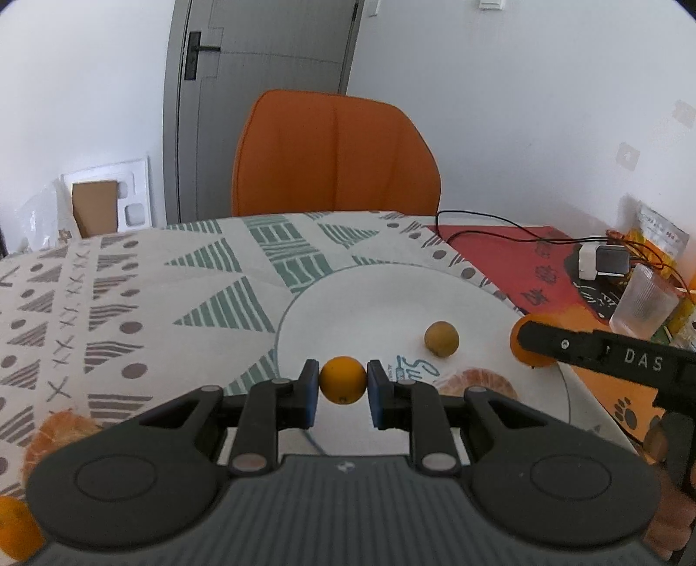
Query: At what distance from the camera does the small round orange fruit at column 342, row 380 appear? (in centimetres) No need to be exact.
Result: Around 13 centimetres.
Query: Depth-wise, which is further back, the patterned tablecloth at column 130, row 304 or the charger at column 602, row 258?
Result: The charger.
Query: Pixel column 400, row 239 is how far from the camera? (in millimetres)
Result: Around 405 millimetres.
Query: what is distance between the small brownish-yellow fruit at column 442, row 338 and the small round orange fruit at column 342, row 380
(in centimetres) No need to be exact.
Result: Around 13 centimetres.
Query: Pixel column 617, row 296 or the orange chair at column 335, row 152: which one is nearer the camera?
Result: Pixel column 617, row 296.
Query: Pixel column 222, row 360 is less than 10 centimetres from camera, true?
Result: No.
